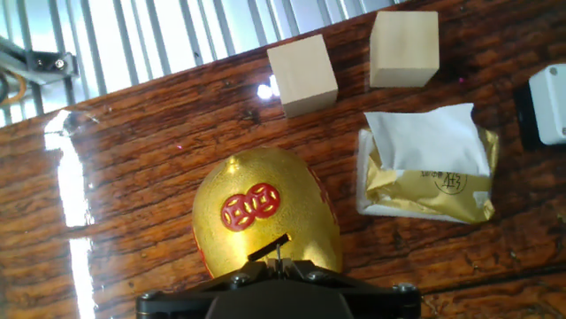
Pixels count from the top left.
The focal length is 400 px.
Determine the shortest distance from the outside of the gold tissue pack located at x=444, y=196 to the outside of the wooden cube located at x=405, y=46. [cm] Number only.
4.9
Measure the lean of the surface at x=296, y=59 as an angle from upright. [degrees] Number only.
88
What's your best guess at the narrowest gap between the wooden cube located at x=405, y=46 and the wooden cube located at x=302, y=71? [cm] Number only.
4.5
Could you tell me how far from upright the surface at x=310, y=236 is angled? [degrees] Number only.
60
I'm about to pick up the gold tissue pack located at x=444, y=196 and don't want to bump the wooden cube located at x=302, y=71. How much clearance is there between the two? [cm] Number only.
4.2
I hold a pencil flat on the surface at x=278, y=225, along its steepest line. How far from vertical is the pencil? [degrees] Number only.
81
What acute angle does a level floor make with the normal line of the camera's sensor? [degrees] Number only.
81
